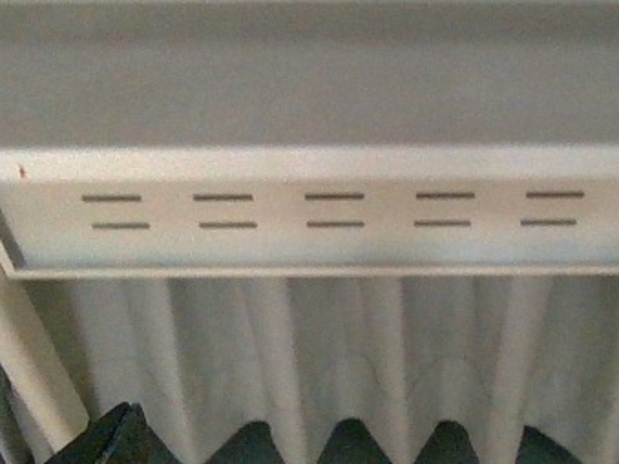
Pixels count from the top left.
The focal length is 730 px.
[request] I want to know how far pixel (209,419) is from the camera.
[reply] 78.5 cm from the camera.
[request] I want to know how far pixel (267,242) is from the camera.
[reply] 56.9 cm from the camera.
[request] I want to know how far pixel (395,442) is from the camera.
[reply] 72.1 cm from the camera.
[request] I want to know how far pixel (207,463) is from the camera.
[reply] 85.3 cm from the camera.
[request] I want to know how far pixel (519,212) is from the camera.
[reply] 53.4 cm from the camera.
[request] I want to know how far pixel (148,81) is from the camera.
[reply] 44.9 cm from the camera.
